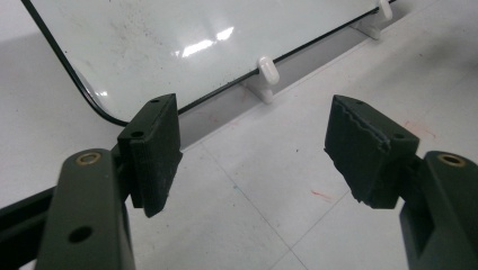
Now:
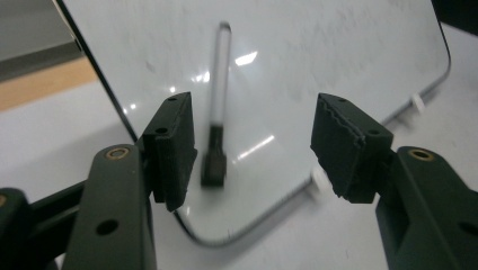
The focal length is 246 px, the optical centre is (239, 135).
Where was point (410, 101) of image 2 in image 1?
[377, 6]
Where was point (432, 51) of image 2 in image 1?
out of view
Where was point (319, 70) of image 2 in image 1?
out of view
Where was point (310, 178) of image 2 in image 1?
[257, 69]
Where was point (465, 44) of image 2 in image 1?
out of view
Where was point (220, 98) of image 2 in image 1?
out of view
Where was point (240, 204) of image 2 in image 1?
[167, 83]
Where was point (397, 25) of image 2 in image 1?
out of view
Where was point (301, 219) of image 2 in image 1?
[249, 121]
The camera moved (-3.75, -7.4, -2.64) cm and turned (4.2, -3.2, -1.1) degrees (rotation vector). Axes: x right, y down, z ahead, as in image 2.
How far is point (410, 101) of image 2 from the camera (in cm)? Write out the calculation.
Match in image 1: (377, 6)
Lens distortion: small
With the camera's turn undone = (377, 6) rotated by (-4.2, 3.2, 1.1) degrees = (393, 27)
Parallax in y = 27 − 101 = -74 px
Pixels from centre = 27 − 135 = -108 px
Depth = (focal length × move down − pixels from centre × move ahead) ÷ parallax = (246 × (-7.4) − (-108) × (-2.64)) ÷ (-74) = (-1820.4 − 285.12) ÷ (-74) = -2105.52 ÷ (-74) = 28.5 cm
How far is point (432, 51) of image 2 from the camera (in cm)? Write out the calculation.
Match in image 1: out of view, so can't triangulate
Estimated depth ≈ 31.0 cm
